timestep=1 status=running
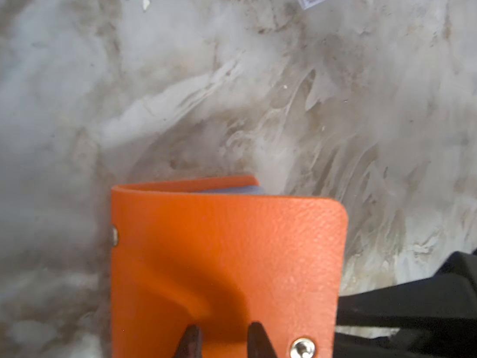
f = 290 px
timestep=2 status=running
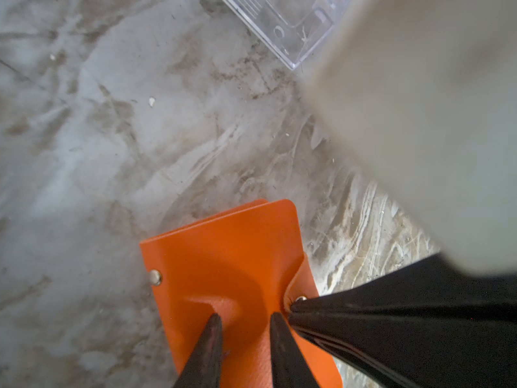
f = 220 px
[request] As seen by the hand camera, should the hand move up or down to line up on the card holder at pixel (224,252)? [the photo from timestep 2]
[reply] up
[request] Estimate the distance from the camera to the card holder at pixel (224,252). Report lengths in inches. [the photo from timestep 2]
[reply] 3.8
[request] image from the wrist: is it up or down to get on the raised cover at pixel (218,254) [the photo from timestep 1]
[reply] up
